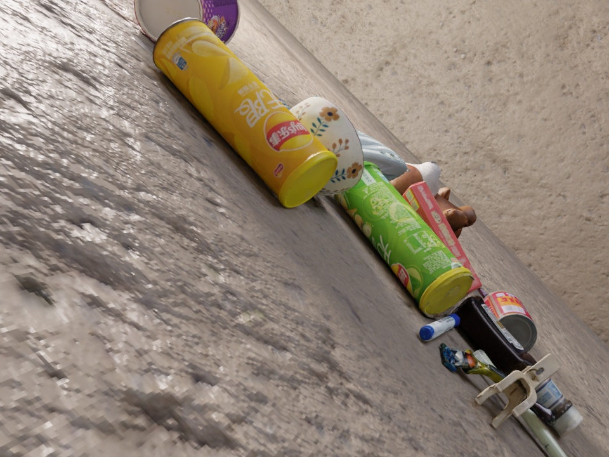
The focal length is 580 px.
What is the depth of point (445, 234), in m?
0.735
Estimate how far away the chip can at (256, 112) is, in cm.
59.2
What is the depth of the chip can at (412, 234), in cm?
71.2
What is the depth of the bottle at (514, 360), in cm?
72.3
